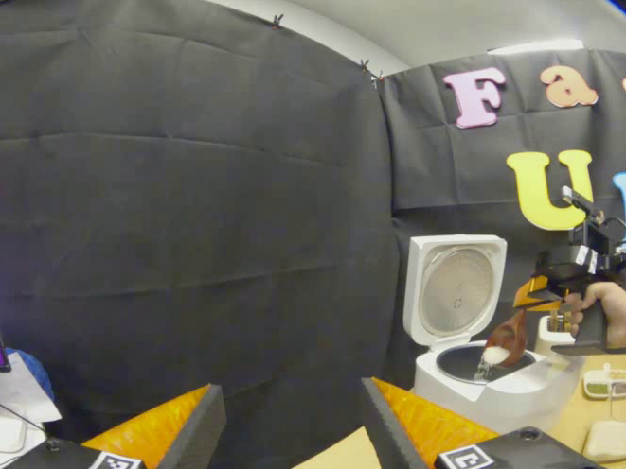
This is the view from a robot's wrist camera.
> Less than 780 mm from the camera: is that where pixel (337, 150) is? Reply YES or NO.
NO
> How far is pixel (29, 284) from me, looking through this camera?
In this image, the depth of pixel (29, 284) is roughly 395 mm.
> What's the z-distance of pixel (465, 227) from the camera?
From the look of it, pixel (465, 227) is 1073 mm from the camera.
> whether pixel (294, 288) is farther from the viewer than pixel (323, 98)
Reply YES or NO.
NO
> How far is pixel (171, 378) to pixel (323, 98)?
Pixel (171, 378) and pixel (323, 98) are 1214 mm apart.
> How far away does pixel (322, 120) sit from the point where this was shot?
The camera is separated from pixel (322, 120) by 1087 mm.
